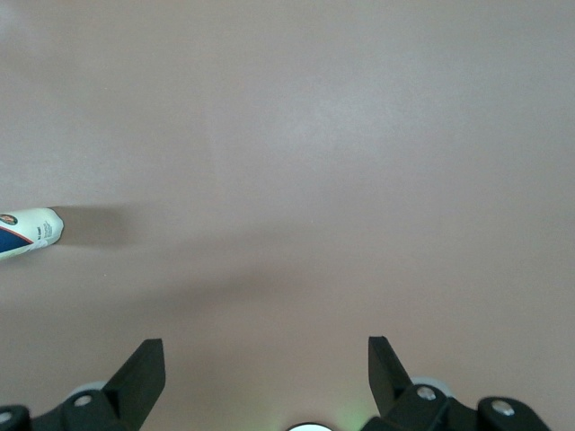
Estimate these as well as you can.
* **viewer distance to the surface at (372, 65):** 0.611 meters.
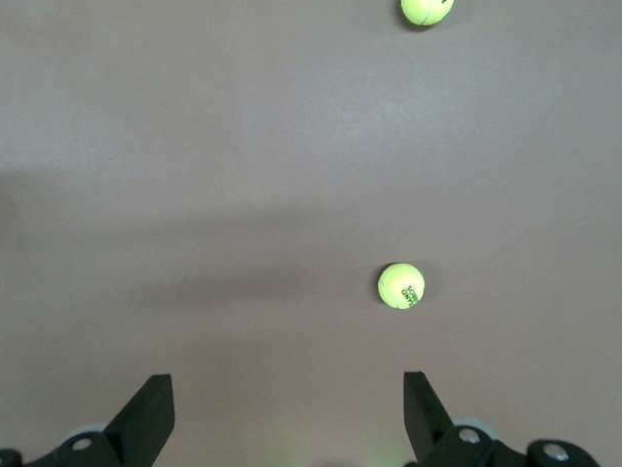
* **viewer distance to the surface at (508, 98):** 0.566 meters.
